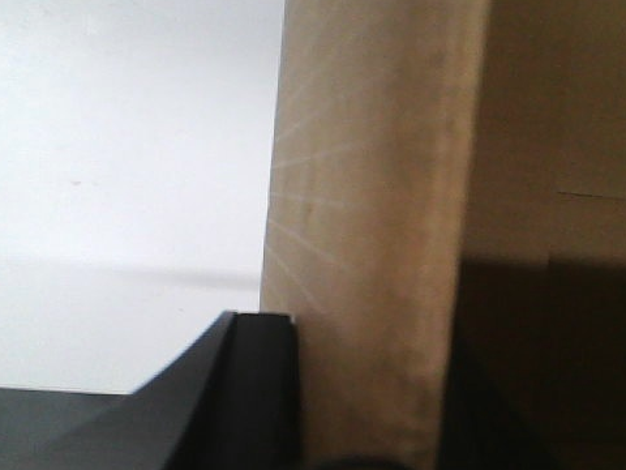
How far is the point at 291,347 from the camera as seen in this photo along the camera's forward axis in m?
0.108

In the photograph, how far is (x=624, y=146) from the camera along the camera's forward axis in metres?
0.347

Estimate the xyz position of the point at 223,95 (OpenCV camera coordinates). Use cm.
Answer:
(-6.1, -9.4, 43.6)

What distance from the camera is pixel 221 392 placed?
0.298ft

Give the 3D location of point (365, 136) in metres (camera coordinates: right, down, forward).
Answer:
(0.007, -0.013, 0.082)

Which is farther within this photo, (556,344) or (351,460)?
(556,344)

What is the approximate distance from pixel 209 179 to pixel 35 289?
13.1 centimetres

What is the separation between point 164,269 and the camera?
0.433 m

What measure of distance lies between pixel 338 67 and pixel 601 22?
0.958 ft

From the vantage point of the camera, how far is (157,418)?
0.077 metres

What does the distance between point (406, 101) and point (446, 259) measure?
18mm

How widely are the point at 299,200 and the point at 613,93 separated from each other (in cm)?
26.9

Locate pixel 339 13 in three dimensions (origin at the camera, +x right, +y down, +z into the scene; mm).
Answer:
(4, -37, 107)

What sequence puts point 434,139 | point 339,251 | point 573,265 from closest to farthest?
point 434,139
point 339,251
point 573,265

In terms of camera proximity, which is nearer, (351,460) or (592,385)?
(351,460)

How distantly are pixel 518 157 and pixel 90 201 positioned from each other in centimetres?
27.2

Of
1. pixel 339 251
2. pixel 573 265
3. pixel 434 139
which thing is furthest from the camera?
pixel 573 265

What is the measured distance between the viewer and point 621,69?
342mm

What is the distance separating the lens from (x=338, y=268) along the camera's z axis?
9.2cm

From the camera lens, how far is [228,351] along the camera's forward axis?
0.103 meters

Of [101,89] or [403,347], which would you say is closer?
[403,347]

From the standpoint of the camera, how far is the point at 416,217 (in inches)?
2.58

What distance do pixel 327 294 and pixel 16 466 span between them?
0.047 m
